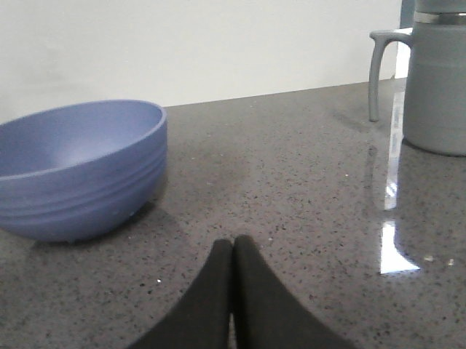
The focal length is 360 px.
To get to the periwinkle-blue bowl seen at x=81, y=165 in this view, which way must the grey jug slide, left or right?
left
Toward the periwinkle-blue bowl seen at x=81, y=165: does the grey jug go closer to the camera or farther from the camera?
closer
